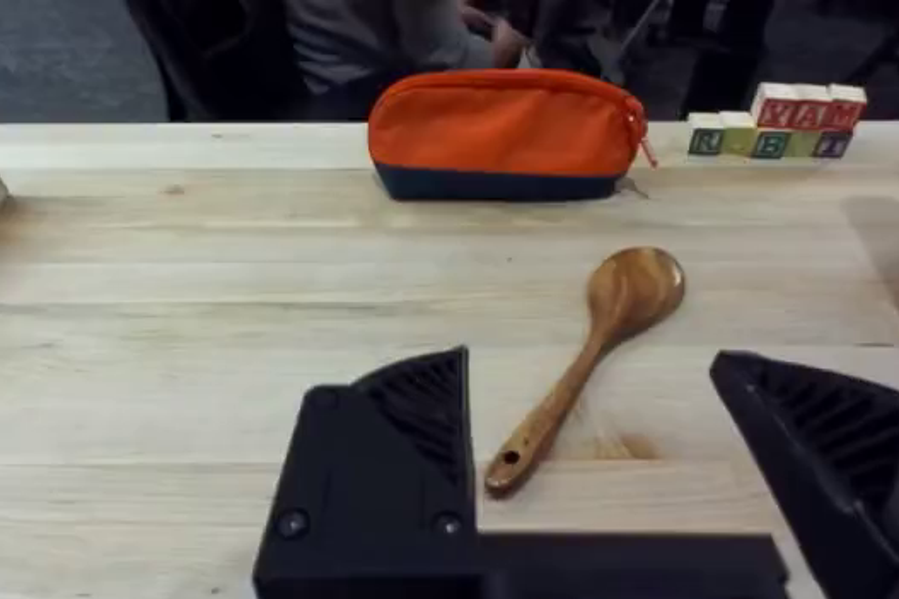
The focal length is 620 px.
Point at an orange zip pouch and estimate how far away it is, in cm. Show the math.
Location: (505, 130)
Endpoints: (367, 134), (647, 134)
Apparent span = 647 − 367 = 280 px
Real span ≈ 23.9 cm
Distance = focal length × real span ÷ apparent span = 620 × 23.9 ÷ 280 = 52.9 cm
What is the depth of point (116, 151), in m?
0.618
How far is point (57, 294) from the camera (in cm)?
47.5
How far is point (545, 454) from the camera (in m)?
0.378
